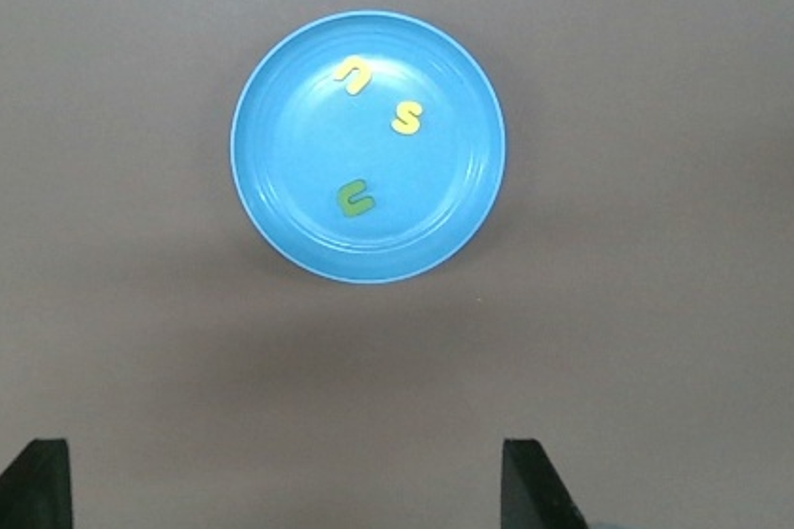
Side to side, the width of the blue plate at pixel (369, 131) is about 19.6 centimeters.
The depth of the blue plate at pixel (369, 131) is 54.4 centimeters.
